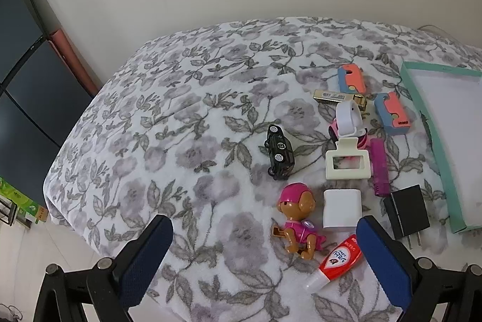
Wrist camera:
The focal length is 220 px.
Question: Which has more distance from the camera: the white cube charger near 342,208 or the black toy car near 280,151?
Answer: the black toy car

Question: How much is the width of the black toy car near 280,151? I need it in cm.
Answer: 3.1 centimetres

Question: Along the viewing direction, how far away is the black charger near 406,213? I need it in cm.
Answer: 18.7 centimetres

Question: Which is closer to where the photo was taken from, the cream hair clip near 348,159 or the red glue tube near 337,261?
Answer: the red glue tube

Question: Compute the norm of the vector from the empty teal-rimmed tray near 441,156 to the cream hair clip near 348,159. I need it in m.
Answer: 0.136 metres

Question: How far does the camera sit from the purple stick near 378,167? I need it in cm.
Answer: 24.3 centimetres

